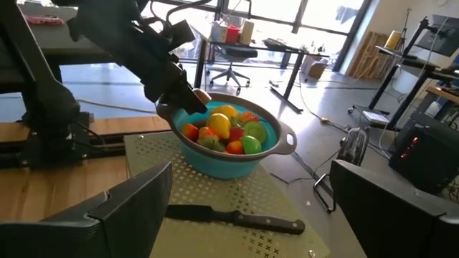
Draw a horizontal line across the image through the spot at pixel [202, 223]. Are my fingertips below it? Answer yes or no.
No

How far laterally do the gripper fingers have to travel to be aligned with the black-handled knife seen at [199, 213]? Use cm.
5.9 centimeters left

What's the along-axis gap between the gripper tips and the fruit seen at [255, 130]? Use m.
Approx. 0.307 meters

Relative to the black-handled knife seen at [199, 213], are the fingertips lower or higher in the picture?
Higher

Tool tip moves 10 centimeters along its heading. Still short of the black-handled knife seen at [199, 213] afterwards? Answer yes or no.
Yes

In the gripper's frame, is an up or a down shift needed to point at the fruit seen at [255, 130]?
Down

